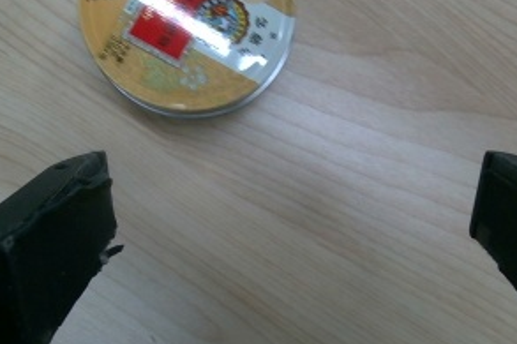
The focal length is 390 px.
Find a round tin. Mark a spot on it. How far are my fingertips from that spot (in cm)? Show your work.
Where the fingertips would meet: pixel (290, 166), depth ≈ 11.2 cm
Round tin: pixel (187, 16), depth ≈ 12.0 cm
Forward = object depth − fingertip depth = 12.0 − 11.2 = 0.8 cm
Right of the fingertips ≈ -3.2 cm
Down from the fingertips ≈ -4.7 cm
Straight-line distance = √(forward² + right² + down²) = √(0.8² + (-3.2)² + (-4.7)²) = 5.7 cm
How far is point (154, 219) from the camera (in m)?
0.138
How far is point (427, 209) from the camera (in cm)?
14.9
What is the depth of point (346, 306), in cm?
14.3
